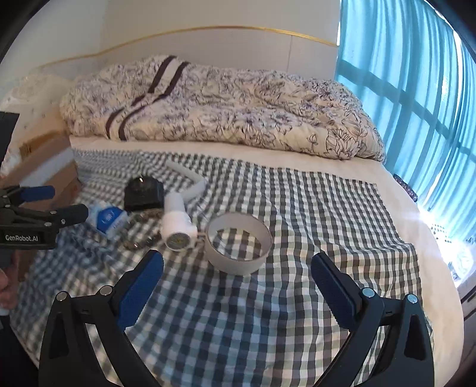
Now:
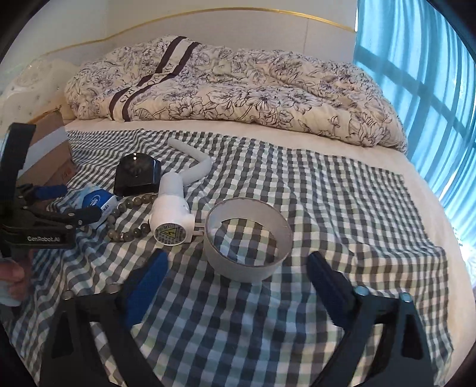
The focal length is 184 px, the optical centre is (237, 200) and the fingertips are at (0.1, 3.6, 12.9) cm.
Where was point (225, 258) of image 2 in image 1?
[222, 255]
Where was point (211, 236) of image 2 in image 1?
[211, 242]
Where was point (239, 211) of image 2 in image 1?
[231, 223]
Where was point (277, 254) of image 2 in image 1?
[261, 254]
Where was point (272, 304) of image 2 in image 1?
[259, 290]
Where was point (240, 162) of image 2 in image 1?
[229, 182]
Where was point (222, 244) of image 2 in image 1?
[219, 247]
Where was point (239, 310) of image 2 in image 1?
[234, 295]
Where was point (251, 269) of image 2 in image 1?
[242, 263]
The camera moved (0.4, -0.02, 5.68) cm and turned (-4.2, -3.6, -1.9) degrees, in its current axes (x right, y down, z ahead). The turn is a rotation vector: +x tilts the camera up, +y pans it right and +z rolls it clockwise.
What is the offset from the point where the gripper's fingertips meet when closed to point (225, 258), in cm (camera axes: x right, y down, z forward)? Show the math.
Same point in image 1: (222, 255)
Lens distortion: small
With the camera's turn undone = (222, 255) rotated by (4.2, 3.6, 1.9) degrees = (232, 240)
Shift in y = 240 - 258 = -18 px
Pixels from centre = 240 - 200 = 40 px
Depth = (focal length * move down - pixels from centre * move ahead) / shift = (184 * (-0.02) - 40 * 5.68) / (-18) = (-3.68 - 227.2) / (-18) = -230.88 / (-18) = 12.8 cm
Right of the camera ≈ -0.9 cm
Down from the camera ≈ 4.2 cm
From the fingertips = (right, down, depth) - fingertips = (-0.9, 4.2, 12.8) - (0.1, 3.6, 12.9) = (-1.0, 0.6, -0.1) cm
Would closing now pinch that exact spot? yes
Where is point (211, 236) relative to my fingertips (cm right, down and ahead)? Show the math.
Same point in image 1: (211, 242)
Lens distortion: too large to triangulate
Depth by eye ≈ 18.2 cm
Right of the camera = (x - centre x) * depth / focal length = (211 - 237) * 18.2 / 184 = -2.6 cm
Down from the camera = (y - centre y) * depth / focal length = (236 - 200) * 18.2 / 184 = 3.6 cm
From the fingertips = (right, down, depth) - fingertips = (-2.6, 3.6, 18.2) - (0.1, 3.6, 12.9) = (-2.7, 0.0, 5.3) cm
Would closing now pinch that exact spot? no
